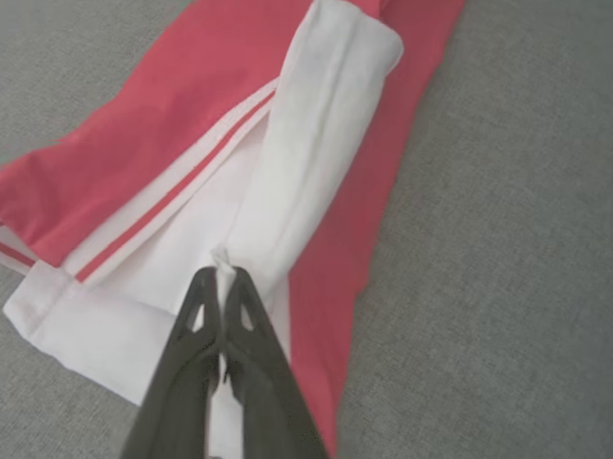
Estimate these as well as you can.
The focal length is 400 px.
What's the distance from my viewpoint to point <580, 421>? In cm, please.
About 18cm
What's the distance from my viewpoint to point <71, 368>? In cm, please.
About 14cm
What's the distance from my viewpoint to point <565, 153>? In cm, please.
About 23cm
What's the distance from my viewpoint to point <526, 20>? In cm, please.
About 26cm
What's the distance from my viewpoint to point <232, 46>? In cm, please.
About 20cm
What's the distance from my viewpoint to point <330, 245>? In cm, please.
About 17cm
